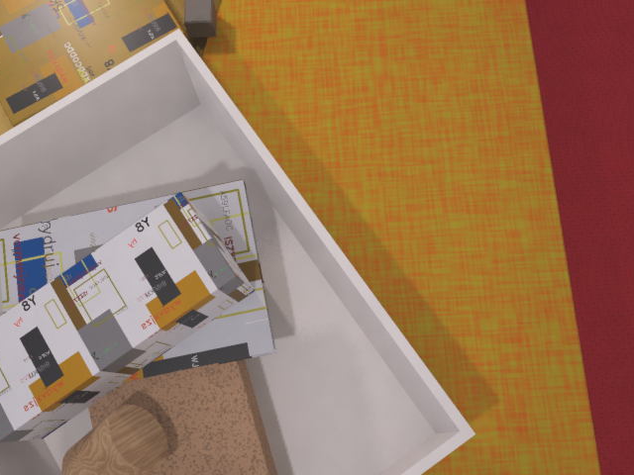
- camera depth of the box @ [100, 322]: 483 mm
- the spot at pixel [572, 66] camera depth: 1376 mm
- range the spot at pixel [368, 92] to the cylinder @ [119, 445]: 414 mm
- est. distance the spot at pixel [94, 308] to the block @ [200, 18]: 342 mm
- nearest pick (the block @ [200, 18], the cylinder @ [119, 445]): The cylinder
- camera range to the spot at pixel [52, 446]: 601 mm
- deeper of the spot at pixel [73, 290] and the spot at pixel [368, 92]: The spot at pixel [368, 92]
